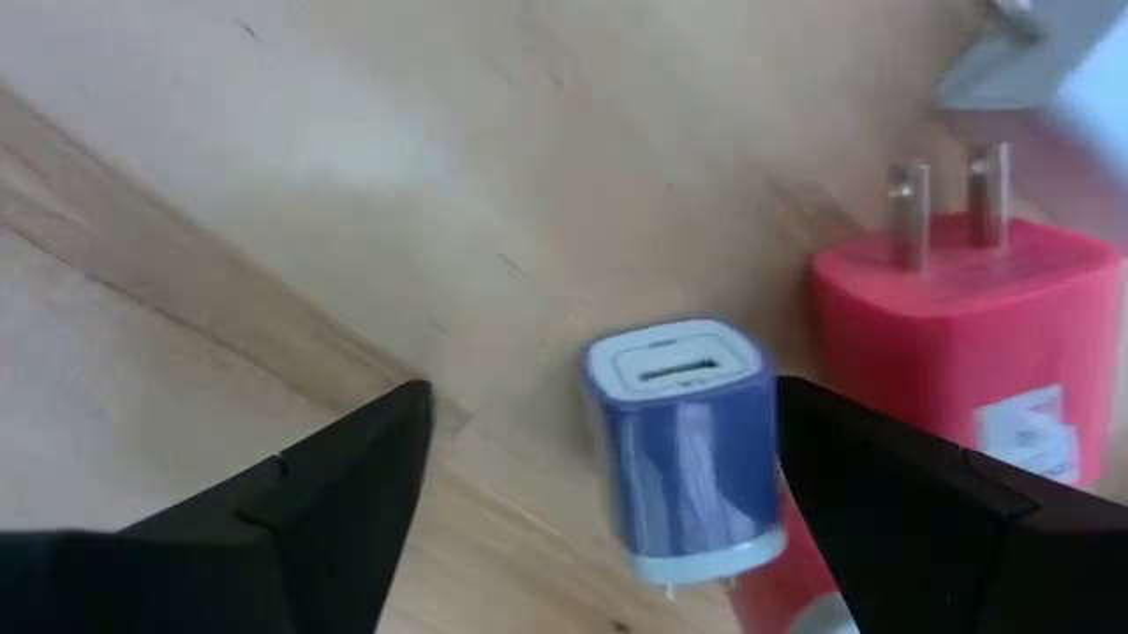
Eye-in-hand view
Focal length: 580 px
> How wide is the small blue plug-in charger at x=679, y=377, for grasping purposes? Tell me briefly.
About 0.027 m.
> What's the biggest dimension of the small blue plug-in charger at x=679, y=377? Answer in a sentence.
It measures roughly 0.044 m.
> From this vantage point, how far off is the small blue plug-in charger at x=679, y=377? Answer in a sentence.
It's roughly 0.090 m from the lens.
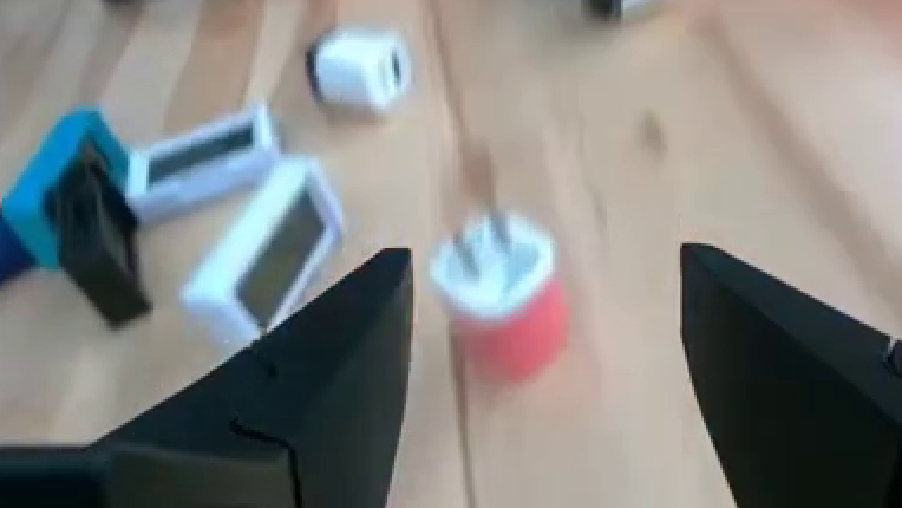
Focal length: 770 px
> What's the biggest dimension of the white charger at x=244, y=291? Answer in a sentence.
It measures roughly 0.063 m.
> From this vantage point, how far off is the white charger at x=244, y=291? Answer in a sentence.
It's roughly 0.236 m from the lens.
